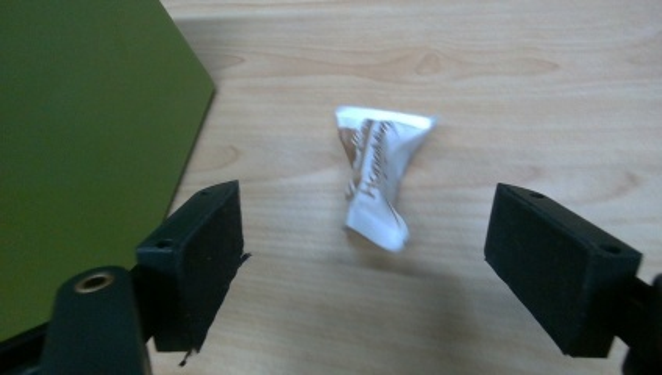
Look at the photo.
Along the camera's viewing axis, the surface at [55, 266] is 0.108 m out.
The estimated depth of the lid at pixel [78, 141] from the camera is 0.113 m.
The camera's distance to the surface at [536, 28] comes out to 0.169 m.
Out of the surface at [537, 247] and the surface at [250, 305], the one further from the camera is the surface at [250, 305].
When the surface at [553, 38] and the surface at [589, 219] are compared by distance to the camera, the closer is the surface at [589, 219].
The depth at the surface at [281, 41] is 0.200 m.
